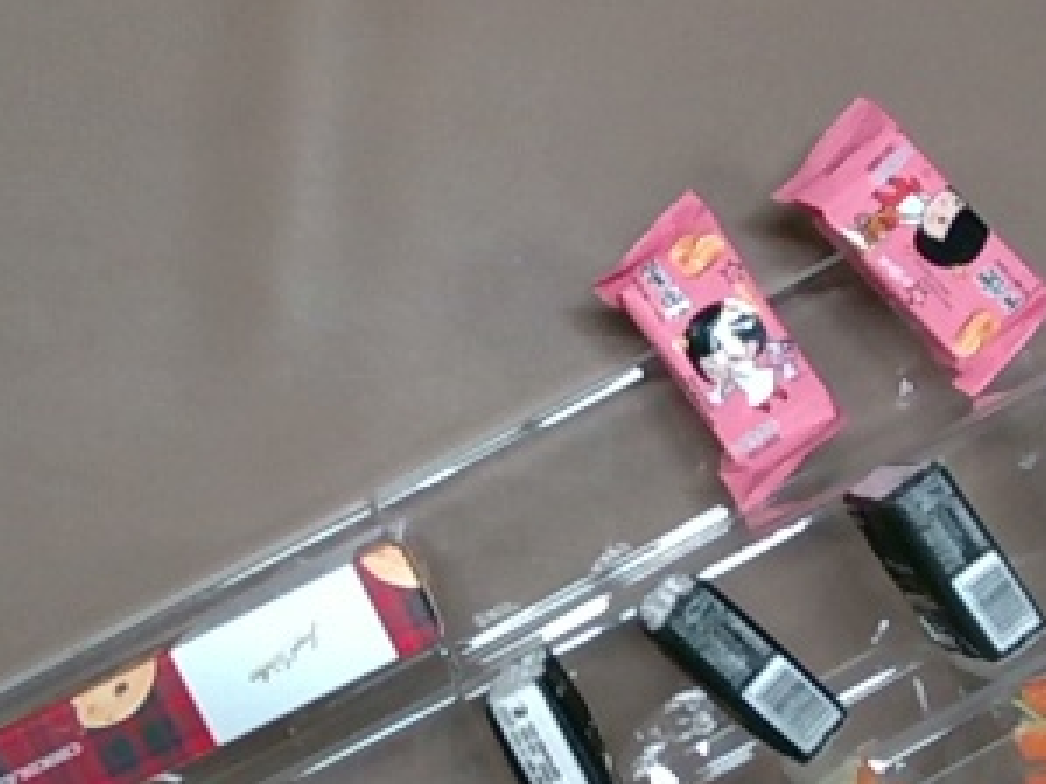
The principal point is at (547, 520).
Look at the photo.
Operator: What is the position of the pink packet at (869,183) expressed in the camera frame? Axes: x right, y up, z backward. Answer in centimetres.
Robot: (13.3, 13.8, -55.4)
